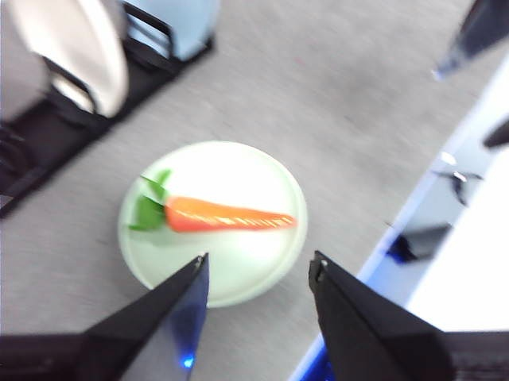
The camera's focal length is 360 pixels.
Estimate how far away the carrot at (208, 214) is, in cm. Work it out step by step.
True size ≈ 13.7 cm
Endpoints: (165, 214), (285, 214)
Size in pixels = 285 - 165 = 120 px
Distance = focal length × true size / size in pixels = 360 × 13.7 / 120 = 41.1 cm
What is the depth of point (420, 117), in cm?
49.8
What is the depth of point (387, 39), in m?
0.577
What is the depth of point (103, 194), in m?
0.449
